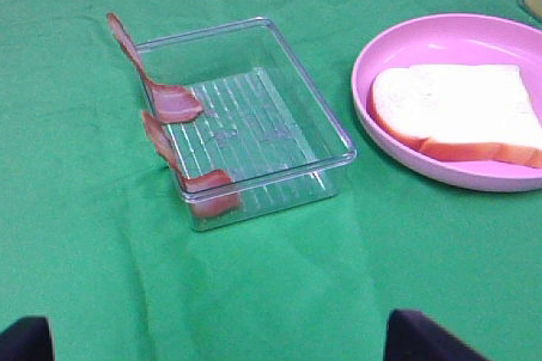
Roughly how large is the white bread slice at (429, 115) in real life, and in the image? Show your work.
Actual size ≈ 12.8 cm
Edge pixels: (372, 115), (536, 115)
Size in the image = 536 − 372 = 164 px
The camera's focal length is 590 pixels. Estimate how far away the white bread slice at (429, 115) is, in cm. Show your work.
Distance = focal length × actual size ÷ size in the image = 590 × 12.8 ÷ 164 = 46.0 cm
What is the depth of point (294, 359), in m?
0.378
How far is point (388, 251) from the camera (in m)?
0.429
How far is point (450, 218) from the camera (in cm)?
44.7
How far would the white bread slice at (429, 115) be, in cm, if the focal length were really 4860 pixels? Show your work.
Distance = focal length × actual size ÷ size in the image = 4860 × 12.8 ÷ 164 = 379.3 cm
